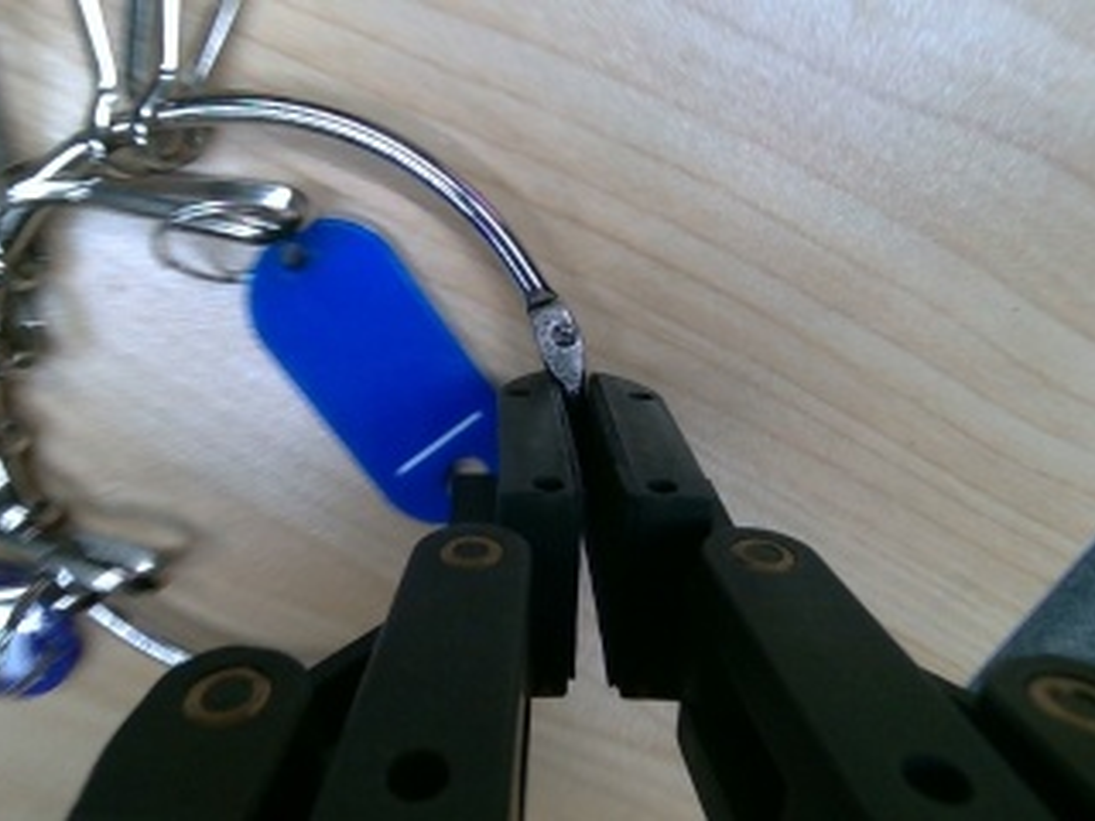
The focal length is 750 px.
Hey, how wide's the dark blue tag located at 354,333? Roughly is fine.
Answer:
Approximately 22 millimetres.
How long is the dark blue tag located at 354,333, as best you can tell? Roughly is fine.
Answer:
Approximately 39 millimetres.
